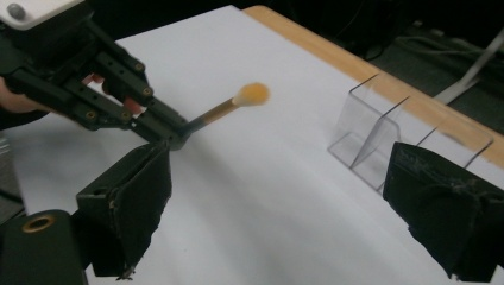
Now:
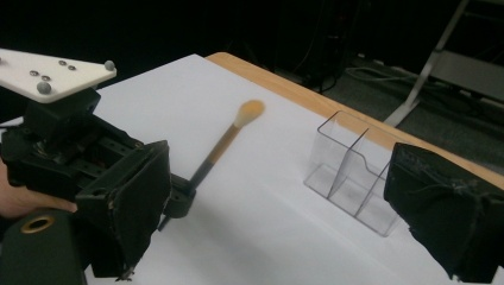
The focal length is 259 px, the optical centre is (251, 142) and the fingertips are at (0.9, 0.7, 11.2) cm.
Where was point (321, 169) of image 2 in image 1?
[348, 137]
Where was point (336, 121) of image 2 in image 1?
[372, 87]
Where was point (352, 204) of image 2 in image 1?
[376, 177]
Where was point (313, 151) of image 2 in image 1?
[341, 116]
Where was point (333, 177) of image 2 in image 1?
[359, 146]
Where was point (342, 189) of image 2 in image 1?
[368, 160]
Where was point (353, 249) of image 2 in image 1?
[369, 223]
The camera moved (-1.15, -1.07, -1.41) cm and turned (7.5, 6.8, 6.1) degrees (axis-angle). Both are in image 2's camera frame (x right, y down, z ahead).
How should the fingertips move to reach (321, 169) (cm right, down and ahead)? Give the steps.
In image 1: (348, 137)
Lens distortion: small
Without the rotation = (348, 137) rotated by (-7.5, -6.8, -6.1) degrees = (315, 162)
Disparity in y = 162 - 169 = -7 px, too small to triangulate
Depth by eye ≈ 33.7 cm
Right of the camera = (x - centre x) × depth / focal length = (321 - 251) × 33.7 / 259 = 9.1 cm
Down from the camera = (y - centre y) × depth / focal length = (169 - 142) × 33.7 / 259 = 3.5 cm
From the fingertips = (right, down, depth) - fingertips = (9.1, 3.5, 33.7) - (0.9, 0.7, 11.2) = (8.2, 2.8, 22.5) cm
If I closed now, would that point be between the fingertips? no
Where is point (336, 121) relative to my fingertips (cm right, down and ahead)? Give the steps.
In image 1: (372, 87)
Lens distortion: small
Without the rotation = (372, 87) rotated by (-7.5, -6.8, -6.1) degrees = (330, 113)
Disparity in y = 113 - 121 = -8 px, too small to triangulate
Depth by eye ≈ 34.1 cm
Right of the camera = (x - centre x) × depth / focal length = (336 - 251) × 34.1 / 259 = 11.2 cm
Down from the camera = (y - centre y) × depth / focal length = (121 - 142) × 34.1 / 259 = -2.8 cm
From the fingertips = (right, down, depth) - fingertips = (11.2, -2.8, 34.1) - (0.9, 0.7, 11.2) = (10.3, -3.5, 22.9) cm
If I closed now, would that point be between the fingertips? no
